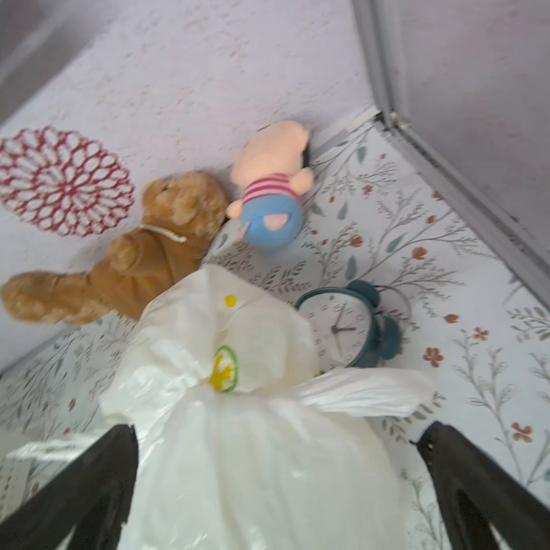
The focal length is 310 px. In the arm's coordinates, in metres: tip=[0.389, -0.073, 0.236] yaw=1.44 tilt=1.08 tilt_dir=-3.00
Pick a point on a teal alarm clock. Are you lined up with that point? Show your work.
Teal alarm clock: at (348, 328)
Spot straight below the gripper: (375, 460)
Gap right in the picture ≈ -0.021 m
Gap up in the picture ≈ 0.102 m
Picture right, in the arm's axes = (cos(yaw), sin(yaw)) = (cos(1.44), sin(1.44)) = (0.130, 0.991)
Picture up, in the arm's axes = (-sin(yaw), cos(yaw)) = (-0.991, 0.130)
Move = gap right × picture right + gap up × picture up = -0.021 × (0.130, 0.991) + 0.102 × (-0.991, 0.130) = (-0.104, -0.008) m
New position = tip + move = (0.389, -0.073) + (-0.104, -0.008) = (0.285, -0.081) m
Length of the move = √((-0.104)² + (-0.008)²) = 0.104 m
Lined up (within 0.02 m)? 0.104 ≥ 0.02, so no
